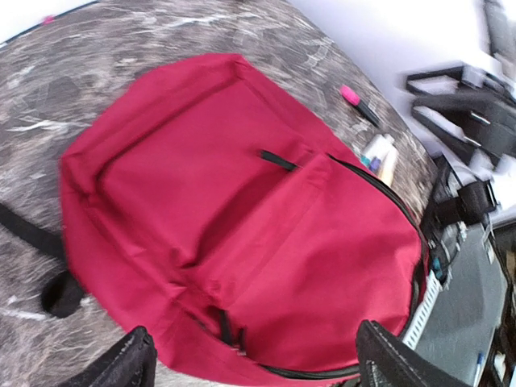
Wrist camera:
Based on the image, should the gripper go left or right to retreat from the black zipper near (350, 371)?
left
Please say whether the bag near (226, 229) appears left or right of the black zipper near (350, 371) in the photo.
left
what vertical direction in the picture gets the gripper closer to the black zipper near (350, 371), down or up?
down
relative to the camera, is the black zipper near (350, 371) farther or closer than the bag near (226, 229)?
closer
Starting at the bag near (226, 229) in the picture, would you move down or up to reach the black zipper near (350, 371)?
down
